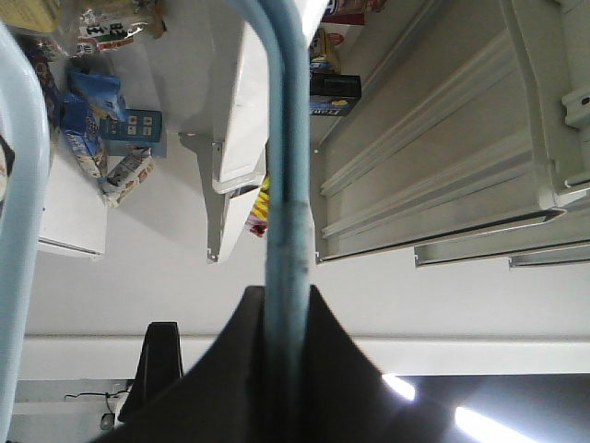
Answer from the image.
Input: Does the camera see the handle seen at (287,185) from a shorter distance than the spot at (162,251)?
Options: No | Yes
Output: Yes
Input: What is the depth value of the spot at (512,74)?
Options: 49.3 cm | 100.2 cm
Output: 49.3 cm
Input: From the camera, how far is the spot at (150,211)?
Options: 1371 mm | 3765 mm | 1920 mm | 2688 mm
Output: 1371 mm
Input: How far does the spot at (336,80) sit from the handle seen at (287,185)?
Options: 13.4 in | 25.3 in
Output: 25.3 in
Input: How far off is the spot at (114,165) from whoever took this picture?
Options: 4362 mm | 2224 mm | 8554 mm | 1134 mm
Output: 1134 mm
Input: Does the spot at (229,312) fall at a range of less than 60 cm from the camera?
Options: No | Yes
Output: No
